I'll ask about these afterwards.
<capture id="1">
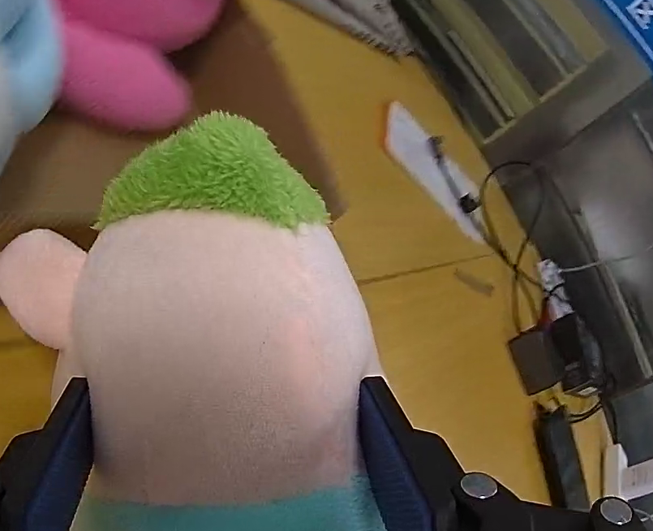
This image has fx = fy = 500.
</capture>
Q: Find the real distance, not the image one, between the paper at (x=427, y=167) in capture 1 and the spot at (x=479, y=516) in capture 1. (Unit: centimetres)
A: 56
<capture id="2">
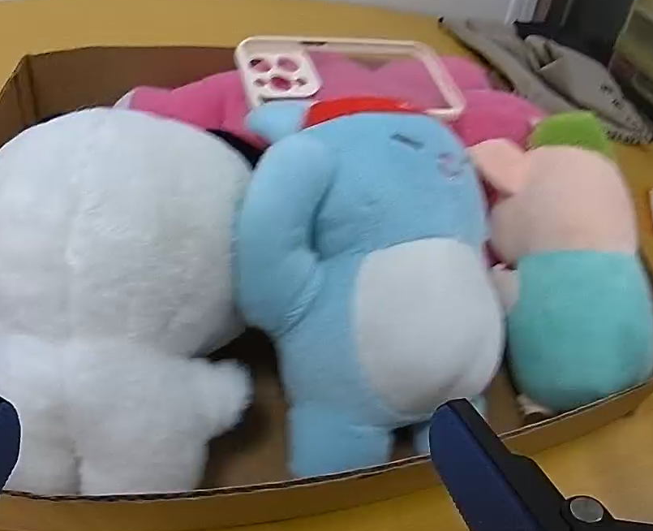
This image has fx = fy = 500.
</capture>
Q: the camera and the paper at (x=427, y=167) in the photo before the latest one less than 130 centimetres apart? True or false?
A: true
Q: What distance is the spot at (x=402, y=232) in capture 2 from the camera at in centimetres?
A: 20
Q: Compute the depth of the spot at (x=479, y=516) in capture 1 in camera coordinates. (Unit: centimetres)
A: 7
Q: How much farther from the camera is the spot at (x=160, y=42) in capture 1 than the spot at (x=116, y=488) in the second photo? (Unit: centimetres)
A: 12
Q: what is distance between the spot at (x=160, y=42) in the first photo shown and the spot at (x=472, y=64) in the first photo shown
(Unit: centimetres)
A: 68
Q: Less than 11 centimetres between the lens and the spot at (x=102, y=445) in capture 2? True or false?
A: false
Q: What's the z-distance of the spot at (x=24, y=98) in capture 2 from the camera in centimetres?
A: 34
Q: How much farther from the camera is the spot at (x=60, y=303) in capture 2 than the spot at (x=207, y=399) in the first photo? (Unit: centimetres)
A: 7
